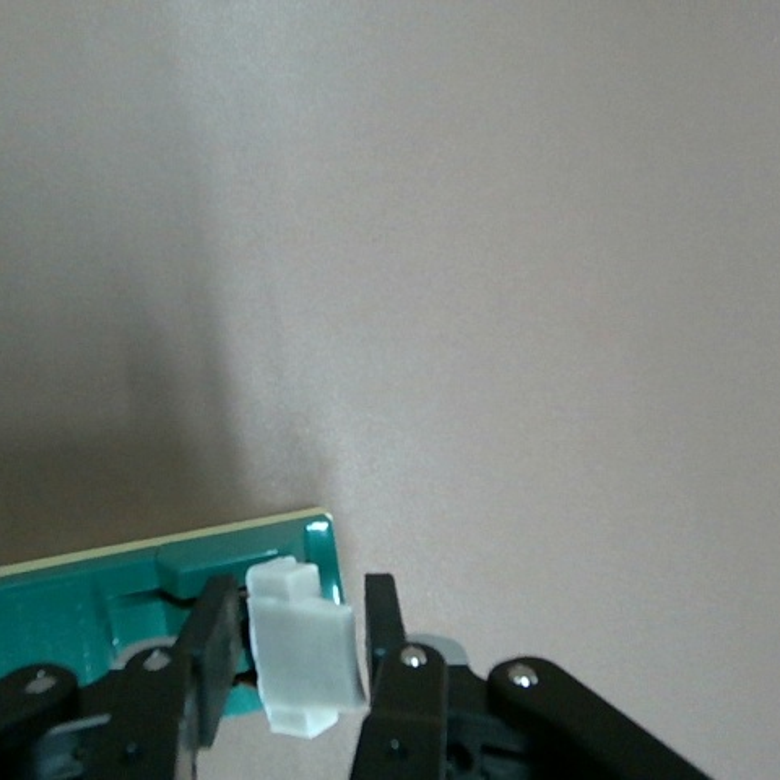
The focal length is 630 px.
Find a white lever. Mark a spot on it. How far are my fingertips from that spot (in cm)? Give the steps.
Where the fingertips would meet: at (299, 621), depth ≈ 16.4 cm
White lever: at (301, 660), depth ≈ 14.6 cm
Forward = object depth - fingertip depth = 14.6 - 16.4 = -1.8 cm
Right of the fingertips ≈ 0.2 cm
Down from the fingertips ≈ 0.3 cm
Total distance = √(forward² + right² + down²) = √((-1.8)² + 0.2² + 0.3²) = 1.8 cm
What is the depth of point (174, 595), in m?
0.164
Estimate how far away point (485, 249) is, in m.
0.234
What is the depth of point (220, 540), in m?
0.184
